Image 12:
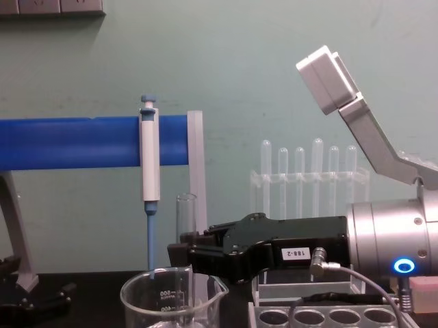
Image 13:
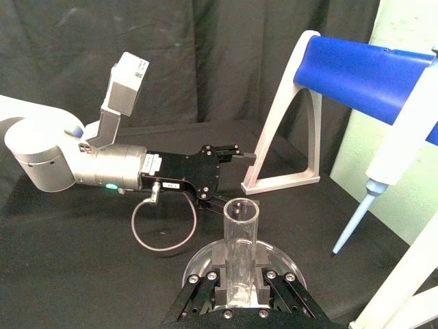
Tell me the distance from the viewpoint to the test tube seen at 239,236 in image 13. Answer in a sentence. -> The camera sees the test tube seen at 239,236 in image 13 at a depth of 130 millimetres.
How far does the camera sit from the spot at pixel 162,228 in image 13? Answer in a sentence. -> The range from the camera to the spot at pixel 162,228 in image 13 is 412 millimetres.
